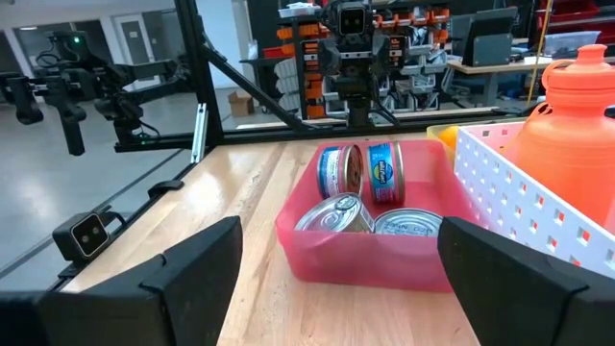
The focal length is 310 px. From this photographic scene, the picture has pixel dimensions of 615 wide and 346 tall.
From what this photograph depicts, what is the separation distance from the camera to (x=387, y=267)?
29.5 cm

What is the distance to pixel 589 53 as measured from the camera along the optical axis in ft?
0.84

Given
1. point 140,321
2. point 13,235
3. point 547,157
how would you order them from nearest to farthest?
point 140,321
point 547,157
point 13,235

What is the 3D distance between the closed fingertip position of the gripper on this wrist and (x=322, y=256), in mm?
205

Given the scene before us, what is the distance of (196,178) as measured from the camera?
0.59 meters

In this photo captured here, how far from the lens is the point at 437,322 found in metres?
0.28

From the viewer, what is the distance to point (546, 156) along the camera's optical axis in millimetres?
280

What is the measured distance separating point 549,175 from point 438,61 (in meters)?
2.20

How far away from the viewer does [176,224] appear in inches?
17.95

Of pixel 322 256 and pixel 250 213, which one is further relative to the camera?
pixel 250 213

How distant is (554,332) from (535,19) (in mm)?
3361

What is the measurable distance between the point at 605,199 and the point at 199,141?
25.27 inches

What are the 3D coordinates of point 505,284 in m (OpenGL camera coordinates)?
(0.047, -0.026, -0.073)

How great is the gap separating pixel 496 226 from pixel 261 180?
385mm

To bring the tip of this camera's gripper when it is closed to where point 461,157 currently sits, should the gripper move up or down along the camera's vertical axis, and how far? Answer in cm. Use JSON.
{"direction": "up", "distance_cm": 3.7}

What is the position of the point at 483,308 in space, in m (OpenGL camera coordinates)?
(0.046, -0.036, -0.081)

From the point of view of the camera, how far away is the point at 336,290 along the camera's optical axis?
1.058 feet

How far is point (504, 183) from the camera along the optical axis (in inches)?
10.02

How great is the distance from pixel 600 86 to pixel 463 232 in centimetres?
26.2

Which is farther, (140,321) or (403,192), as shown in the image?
(403,192)

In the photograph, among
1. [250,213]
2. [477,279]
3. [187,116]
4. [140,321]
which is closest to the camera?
[140,321]

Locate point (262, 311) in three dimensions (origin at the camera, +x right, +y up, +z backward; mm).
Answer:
(-46, -137, -305)

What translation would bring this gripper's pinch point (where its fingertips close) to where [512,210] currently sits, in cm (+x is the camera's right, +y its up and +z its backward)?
(15.1, -1.0, -13.4)

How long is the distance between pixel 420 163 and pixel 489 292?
15.27 inches

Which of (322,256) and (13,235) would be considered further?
(13,235)

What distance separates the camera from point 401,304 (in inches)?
11.74

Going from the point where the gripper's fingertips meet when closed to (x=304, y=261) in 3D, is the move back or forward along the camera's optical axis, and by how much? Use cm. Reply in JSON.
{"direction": "forward", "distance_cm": 20.8}
